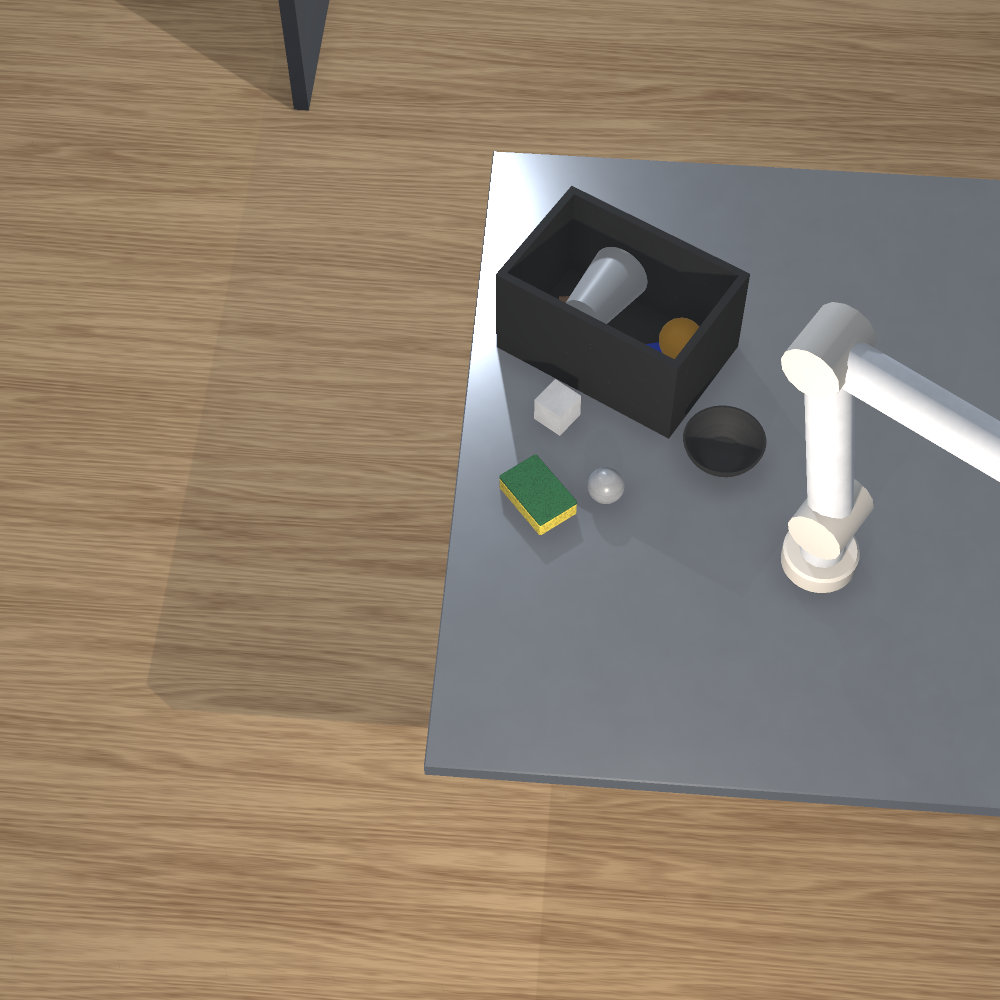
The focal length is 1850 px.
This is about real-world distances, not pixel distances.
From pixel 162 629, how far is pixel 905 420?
1.709 meters

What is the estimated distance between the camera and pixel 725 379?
2734 mm

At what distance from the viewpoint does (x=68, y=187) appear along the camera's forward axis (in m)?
4.016

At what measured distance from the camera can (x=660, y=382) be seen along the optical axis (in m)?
2.583

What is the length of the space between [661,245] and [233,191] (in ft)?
5.207

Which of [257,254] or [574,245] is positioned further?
[257,254]

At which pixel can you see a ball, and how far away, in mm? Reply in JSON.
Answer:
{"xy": [606, 485], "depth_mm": 2579}

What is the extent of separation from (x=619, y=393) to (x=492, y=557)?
309mm

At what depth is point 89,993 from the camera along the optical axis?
3071mm

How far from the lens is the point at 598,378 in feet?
8.756

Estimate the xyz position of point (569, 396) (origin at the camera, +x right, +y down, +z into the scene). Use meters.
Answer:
(0.100, -0.149, 2.661)

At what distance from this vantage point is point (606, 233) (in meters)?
2.729

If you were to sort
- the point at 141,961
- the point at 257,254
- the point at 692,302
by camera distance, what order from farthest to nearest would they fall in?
the point at 257,254, the point at 141,961, the point at 692,302

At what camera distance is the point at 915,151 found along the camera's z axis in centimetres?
405.3

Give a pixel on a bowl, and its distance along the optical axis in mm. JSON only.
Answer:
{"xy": [724, 441], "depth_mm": 2670}

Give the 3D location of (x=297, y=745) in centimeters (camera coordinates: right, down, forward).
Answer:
(-36.1, 43.8, 330.7)

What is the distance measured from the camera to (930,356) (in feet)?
9.035

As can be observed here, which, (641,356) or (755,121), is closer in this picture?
(641,356)

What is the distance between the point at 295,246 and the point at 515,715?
5.740ft
